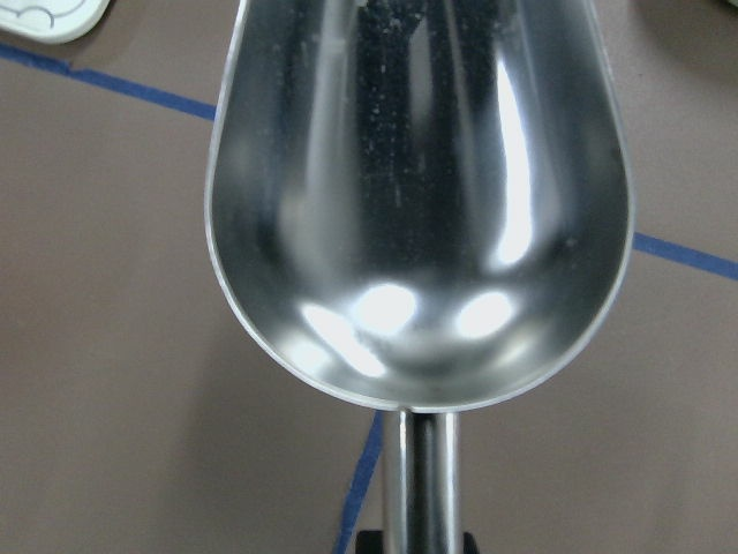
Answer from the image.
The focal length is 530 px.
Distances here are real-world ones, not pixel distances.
Query: How far from the spot at [47, 508] is the spot at [260, 85]? A rough figure will do. Answer in a sentence.
Result: That's roughly 27 centimeters.
Query: Is the separation between the spot at [10, 178] and the camera under 17 centimeters?
Result: nope
Query: For this image, is the spot at [24, 129] less than 20 centimeters away from the camera?
Result: nope
Query: In this photo, does the spot at [539, 210] lie less than 26 centimeters from the point the shot was taken from?
Result: yep
Query: The spot at [260, 85] — depth? A rough figure will do. Answer in a sentence.
Result: The depth is 16 centimeters.
Query: Please tell me the depth of the spot at [52, 149] as seen from the camera. A rough figure will do. Tell me briefly.
Result: 33 centimeters.
Query: does the spot at [47, 508] exceed 10 centimeters in distance from the camera
Result: yep
